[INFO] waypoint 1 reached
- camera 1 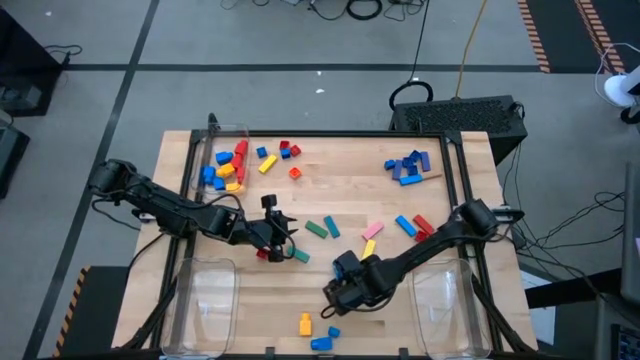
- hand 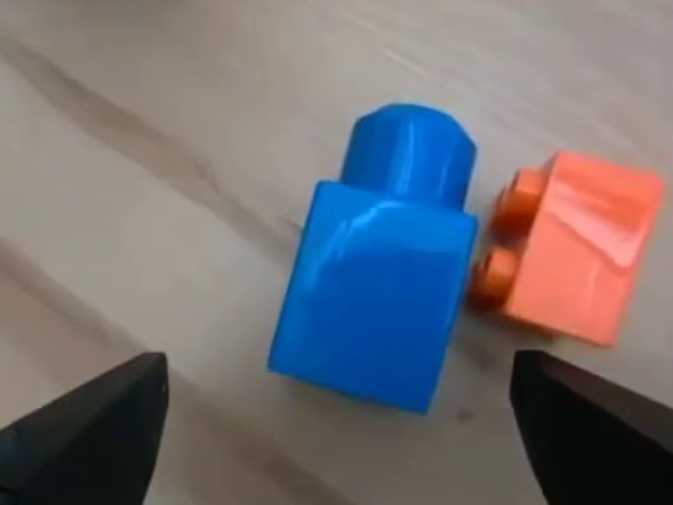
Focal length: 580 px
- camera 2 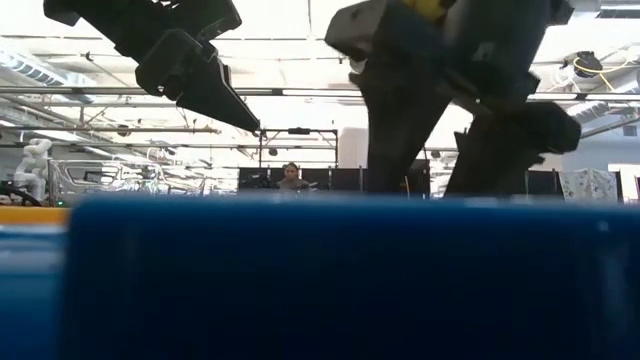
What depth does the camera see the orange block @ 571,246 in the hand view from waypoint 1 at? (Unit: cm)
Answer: approximately 10.9 cm
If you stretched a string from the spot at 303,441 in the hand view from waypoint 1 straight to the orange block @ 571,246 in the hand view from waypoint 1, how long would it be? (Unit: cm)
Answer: approximately 7.5 cm
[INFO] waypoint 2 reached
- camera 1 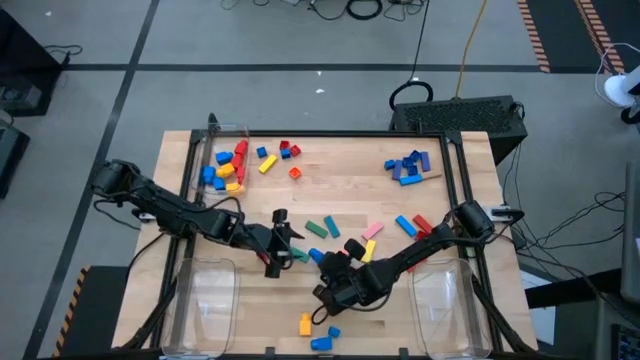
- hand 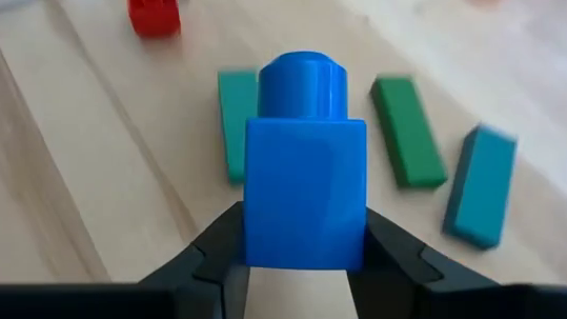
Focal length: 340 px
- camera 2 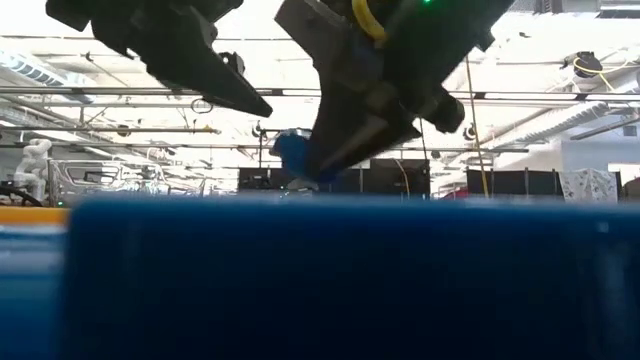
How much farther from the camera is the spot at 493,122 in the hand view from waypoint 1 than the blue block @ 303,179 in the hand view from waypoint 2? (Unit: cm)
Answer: 5.7 cm
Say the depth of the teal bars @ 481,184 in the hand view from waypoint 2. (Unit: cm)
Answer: approximately 19.0 cm
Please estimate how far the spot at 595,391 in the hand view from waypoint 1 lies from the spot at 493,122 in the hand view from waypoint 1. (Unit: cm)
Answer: approximately 7.4 cm
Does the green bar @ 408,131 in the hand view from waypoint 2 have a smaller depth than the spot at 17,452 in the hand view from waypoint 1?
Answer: no
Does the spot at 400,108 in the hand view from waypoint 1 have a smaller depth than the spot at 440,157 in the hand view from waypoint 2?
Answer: yes
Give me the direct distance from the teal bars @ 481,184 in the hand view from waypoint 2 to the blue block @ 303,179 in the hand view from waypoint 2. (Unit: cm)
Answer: approximately 14.7 cm
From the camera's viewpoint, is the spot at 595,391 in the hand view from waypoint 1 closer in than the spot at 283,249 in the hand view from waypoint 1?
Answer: yes
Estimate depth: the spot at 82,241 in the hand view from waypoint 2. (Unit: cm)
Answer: approximately 16.1 cm
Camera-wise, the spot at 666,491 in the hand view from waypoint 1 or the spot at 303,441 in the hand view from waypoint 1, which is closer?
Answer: the spot at 666,491 in the hand view from waypoint 1
